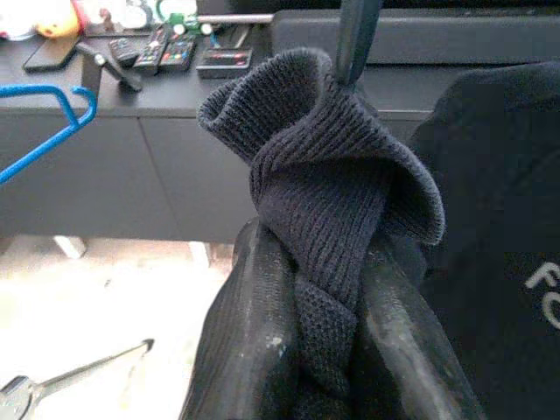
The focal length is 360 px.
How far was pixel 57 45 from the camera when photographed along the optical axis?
73.7cm

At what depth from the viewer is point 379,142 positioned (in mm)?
60

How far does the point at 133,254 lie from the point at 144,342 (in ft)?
0.88

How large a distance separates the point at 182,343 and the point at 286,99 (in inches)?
32.27

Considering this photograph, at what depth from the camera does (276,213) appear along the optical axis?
2.71 inches

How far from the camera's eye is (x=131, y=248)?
976mm

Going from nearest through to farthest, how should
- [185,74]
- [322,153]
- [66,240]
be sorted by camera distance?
[322,153] → [185,74] → [66,240]

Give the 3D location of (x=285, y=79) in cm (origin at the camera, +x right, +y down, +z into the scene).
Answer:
(0.0, -2.6, 7.0)

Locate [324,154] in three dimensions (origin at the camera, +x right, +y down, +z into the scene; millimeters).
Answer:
(7, -10, 62)

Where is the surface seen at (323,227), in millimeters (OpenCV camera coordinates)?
(7, 3, 64)

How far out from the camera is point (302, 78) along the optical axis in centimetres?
6.9

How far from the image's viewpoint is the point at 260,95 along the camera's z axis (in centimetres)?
7.1

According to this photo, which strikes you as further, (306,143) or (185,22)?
(185,22)

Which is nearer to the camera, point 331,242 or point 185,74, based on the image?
point 331,242

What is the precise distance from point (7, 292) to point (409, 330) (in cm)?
114.3

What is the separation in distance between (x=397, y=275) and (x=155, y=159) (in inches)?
23.29

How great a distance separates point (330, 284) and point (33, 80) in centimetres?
80.0

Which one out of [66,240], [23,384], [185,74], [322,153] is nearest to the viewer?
[322,153]

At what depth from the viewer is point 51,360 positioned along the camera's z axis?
783mm

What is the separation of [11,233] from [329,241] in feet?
3.15

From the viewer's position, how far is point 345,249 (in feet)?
0.21

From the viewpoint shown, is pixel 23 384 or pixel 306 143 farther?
pixel 23 384

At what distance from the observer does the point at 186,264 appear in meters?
0.93
